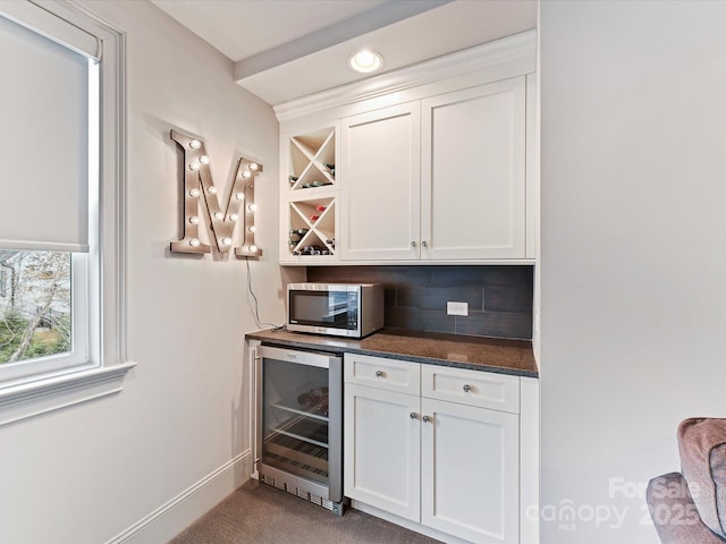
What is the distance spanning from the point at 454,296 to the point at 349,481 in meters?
1.22

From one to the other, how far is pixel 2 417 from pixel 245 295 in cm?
109

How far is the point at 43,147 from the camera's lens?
46.9 inches

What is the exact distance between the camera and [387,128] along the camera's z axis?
1879 mm

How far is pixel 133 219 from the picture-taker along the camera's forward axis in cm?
142

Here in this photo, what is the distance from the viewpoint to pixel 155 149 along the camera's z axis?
151cm

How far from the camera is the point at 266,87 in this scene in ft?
6.51

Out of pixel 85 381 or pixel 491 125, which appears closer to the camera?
pixel 85 381

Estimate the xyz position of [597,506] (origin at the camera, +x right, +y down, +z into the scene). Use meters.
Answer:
(0.80, 0.80, 1.08)

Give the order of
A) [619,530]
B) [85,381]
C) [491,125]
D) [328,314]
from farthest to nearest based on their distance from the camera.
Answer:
[328,314] > [491,125] > [85,381] > [619,530]

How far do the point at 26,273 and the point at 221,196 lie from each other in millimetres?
890

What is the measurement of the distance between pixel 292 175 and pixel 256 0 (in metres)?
0.96

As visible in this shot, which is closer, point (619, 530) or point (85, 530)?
point (619, 530)

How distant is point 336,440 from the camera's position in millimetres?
1718

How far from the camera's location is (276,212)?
2.21m

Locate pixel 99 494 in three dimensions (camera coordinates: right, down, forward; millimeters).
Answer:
(-1087, 918, 1311)

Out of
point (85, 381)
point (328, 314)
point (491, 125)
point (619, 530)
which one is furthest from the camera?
point (328, 314)

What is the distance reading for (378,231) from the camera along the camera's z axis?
6.34 feet

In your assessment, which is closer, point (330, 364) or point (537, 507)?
point (537, 507)

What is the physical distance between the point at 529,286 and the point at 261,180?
179 centimetres

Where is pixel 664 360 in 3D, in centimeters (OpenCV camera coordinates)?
(98, 29, 103)

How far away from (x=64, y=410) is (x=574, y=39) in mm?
2337

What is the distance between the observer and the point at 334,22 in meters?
1.61
